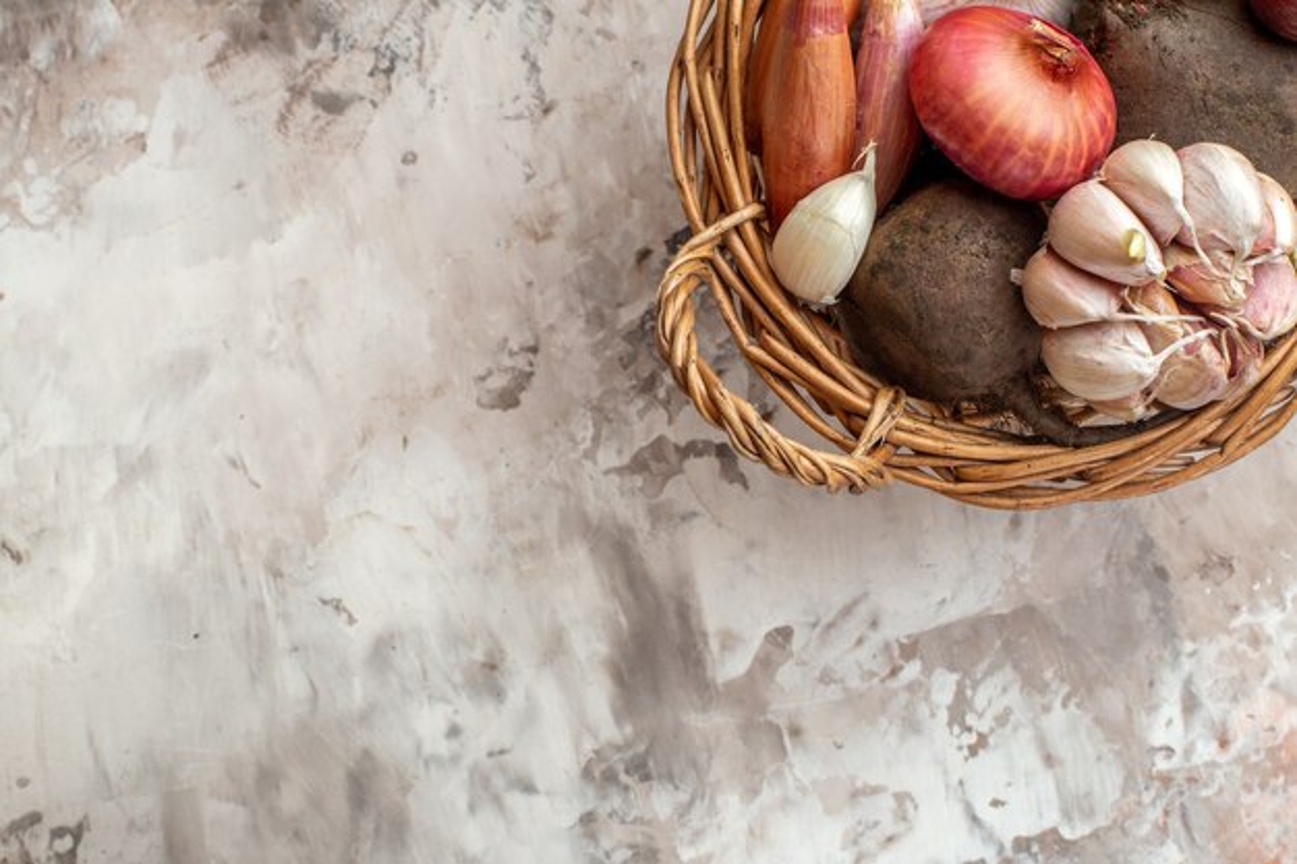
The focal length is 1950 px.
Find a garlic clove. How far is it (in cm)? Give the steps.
Pixel: (827, 237)
Edge pixels: (794, 293), (873, 150)
Apparent span = √((873 − 794)² + (293 − 150)²) = 163 px
Actual span ≈ 3.8 cm
Depth = focal length × actual span / apparent span = 1950 × 3.8 / 163 = 45.5 cm
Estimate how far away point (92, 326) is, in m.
0.542
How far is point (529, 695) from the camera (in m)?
0.543
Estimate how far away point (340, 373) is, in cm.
54.5
